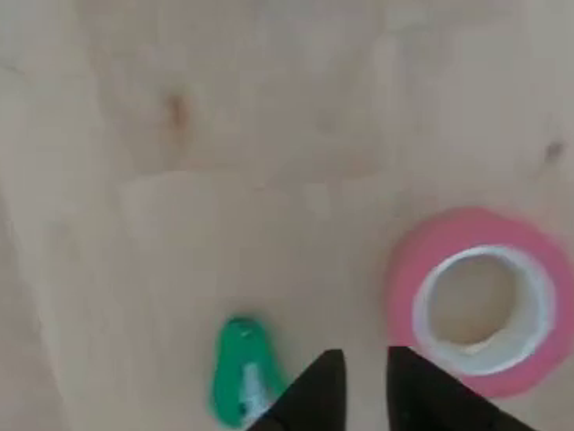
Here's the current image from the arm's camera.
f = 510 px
The pink tape roll seen at (508, 362) is positioned to the gripper's right.
Relative to the camera, the pink tape roll seen at (508, 362) sits at a depth of 178mm.
